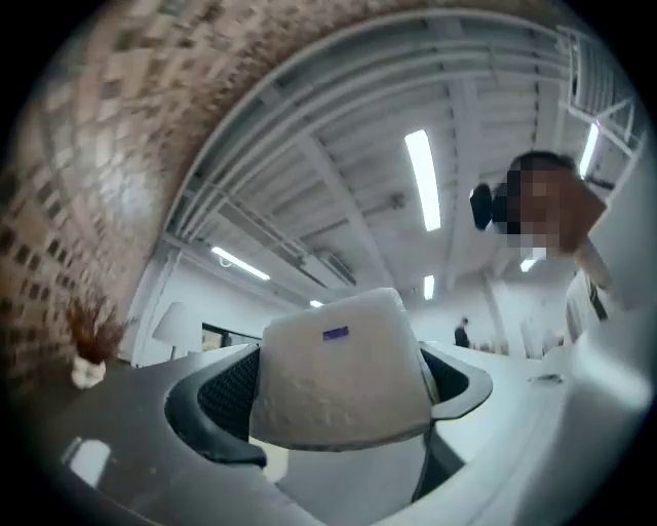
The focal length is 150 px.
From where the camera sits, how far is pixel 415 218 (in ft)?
7.58

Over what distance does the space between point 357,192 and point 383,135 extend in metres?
0.79

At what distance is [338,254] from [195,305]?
126.28 inches

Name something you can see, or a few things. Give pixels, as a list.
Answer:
- pack (344, 375)

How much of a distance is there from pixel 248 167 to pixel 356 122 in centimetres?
121.5

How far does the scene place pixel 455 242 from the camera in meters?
2.49

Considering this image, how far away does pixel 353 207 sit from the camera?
2.00 meters

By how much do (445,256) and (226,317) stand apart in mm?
5292

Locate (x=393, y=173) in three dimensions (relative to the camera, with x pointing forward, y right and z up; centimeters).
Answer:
(170.8, 80.0, 114.8)

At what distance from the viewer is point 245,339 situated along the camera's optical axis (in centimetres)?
337.8

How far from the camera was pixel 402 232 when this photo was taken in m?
2.60

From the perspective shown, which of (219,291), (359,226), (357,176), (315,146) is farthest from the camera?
(219,291)

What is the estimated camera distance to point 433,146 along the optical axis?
52.76 inches

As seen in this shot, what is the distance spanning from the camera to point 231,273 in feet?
9.79

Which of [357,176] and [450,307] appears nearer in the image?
[357,176]

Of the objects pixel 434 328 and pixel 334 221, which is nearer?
pixel 334 221

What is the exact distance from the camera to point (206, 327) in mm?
2756

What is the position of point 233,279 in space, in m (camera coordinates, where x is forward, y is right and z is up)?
(3.036, -2.092, -0.343)
